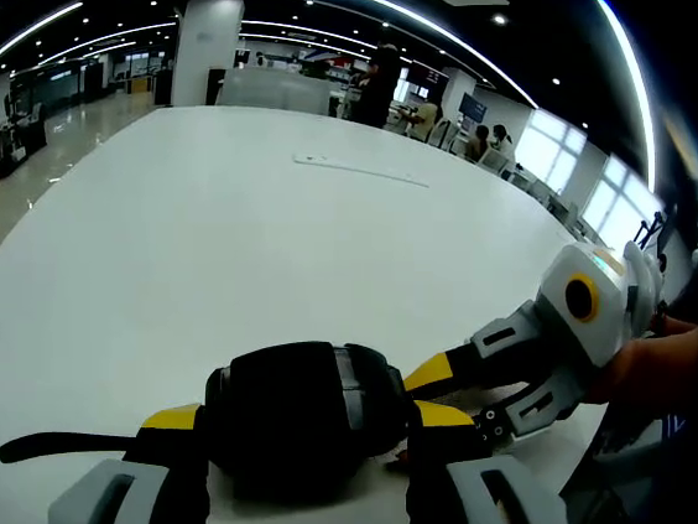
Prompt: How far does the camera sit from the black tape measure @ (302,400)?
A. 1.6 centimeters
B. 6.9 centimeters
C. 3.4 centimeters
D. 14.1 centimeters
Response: B. 6.9 centimeters

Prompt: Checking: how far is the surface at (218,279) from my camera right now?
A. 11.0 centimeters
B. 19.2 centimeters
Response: B. 19.2 centimeters

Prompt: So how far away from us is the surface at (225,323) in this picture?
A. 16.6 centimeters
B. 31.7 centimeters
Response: A. 16.6 centimeters

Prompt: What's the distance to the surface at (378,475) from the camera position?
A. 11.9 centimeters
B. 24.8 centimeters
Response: A. 11.9 centimeters

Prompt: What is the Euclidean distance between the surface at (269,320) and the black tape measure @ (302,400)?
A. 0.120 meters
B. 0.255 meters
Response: A. 0.120 meters

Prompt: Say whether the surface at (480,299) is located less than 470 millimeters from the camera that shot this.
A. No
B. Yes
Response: B. Yes

